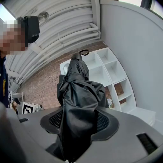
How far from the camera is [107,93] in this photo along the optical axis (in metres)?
0.88

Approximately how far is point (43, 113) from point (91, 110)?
8.2cm

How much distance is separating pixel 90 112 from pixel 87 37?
150.9cm

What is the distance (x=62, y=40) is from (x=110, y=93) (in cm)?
151.4

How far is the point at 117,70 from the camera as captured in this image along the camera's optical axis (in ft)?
2.44

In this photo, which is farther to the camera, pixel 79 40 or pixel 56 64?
pixel 56 64

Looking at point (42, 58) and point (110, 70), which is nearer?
point (110, 70)

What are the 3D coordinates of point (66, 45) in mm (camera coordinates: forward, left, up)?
(1061, 389, 932)

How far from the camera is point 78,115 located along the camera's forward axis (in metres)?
0.07

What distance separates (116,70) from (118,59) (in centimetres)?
51.2

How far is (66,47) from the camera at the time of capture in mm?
1133

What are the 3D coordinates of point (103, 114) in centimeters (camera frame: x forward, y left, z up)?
(6.2, -3.5, -5.2)

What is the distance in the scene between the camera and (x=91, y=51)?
1169mm

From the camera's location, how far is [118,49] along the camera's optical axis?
83.8 cm

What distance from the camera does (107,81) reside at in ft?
2.39

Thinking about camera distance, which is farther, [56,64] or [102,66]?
[56,64]

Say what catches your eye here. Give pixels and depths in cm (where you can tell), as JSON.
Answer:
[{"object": "folded umbrella", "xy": [80, 90]}, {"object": "brick wall", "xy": [43, 85], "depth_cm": 121.4}]

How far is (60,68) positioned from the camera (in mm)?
830
